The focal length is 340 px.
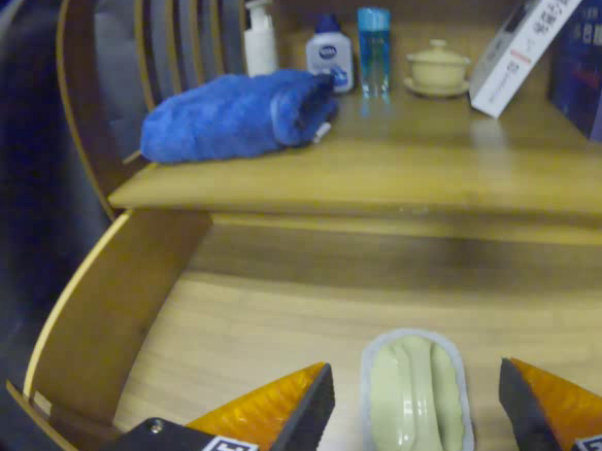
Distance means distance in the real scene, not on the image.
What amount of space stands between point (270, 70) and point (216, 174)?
0.25 metres

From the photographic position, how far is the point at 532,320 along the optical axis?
22.2cm

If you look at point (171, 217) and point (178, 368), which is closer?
point (178, 368)

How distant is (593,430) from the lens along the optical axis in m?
0.05

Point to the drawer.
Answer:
[103, 320]

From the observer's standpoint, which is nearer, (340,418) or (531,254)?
(340,418)

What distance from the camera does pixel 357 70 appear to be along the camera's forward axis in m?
0.44

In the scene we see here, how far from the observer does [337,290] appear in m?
0.30

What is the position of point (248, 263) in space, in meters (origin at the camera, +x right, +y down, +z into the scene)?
(-0.057, 0.045, 0.360)

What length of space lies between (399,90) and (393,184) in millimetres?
292

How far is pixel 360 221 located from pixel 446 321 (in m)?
0.15

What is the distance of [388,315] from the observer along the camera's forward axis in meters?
0.27

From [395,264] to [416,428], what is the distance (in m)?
0.18

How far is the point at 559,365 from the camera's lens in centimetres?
18.2

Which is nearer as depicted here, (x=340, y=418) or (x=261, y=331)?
(x=340, y=418)

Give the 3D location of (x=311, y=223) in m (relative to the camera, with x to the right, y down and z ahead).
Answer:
(0.012, -0.002, 0.375)

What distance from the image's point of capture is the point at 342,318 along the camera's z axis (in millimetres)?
278

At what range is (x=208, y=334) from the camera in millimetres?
296
